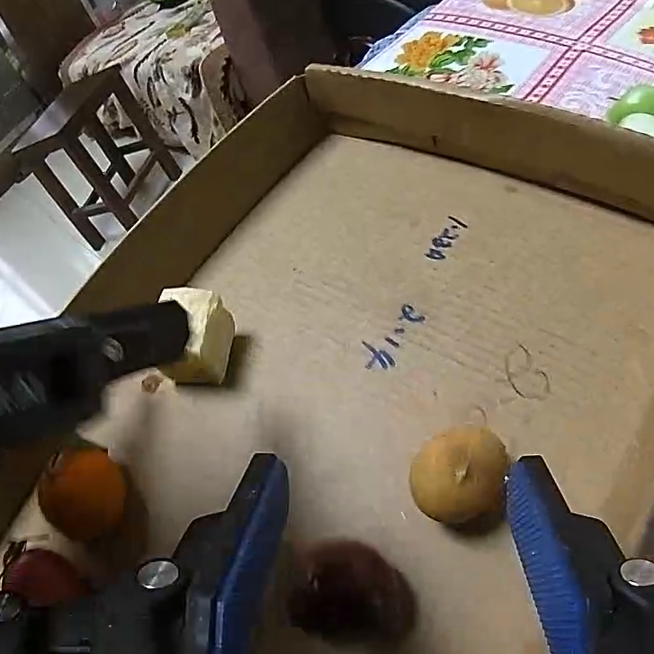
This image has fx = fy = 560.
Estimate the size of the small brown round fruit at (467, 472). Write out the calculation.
Real size: about 2.8 cm
Edge pixels: (412, 493), (508, 458)
Size in the image = sqrt((508 - 412)^2 + (493 - 458)^2) = 102 px
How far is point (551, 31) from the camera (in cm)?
28.9
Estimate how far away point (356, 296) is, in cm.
20.8
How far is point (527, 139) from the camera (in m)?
0.207
